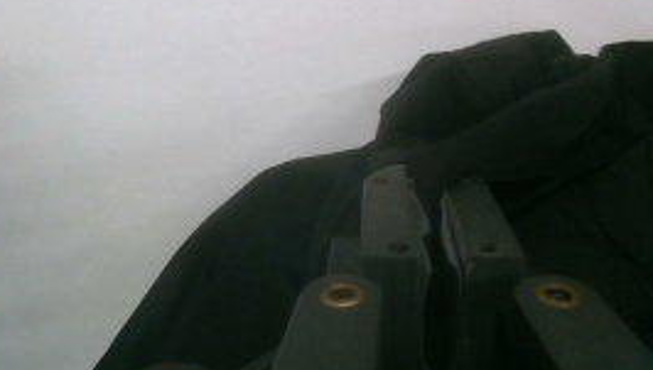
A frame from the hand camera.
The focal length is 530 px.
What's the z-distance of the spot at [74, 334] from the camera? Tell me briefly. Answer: The depth at the spot at [74, 334] is 157mm.
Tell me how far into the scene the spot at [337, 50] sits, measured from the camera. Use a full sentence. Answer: The distance between the lens and the spot at [337, 50] is 269mm.
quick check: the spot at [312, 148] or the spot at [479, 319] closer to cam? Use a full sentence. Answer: Checking the spot at [312, 148] against the spot at [479, 319], the one with less depth is the spot at [479, 319].
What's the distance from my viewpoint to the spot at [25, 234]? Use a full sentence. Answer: The spot at [25, 234] has a depth from the camera of 172mm.
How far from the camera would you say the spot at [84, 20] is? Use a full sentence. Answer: The estimated depth of the spot at [84, 20] from the camera is 239mm.
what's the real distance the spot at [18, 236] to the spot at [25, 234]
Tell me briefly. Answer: The spot at [18, 236] and the spot at [25, 234] are 2mm apart.
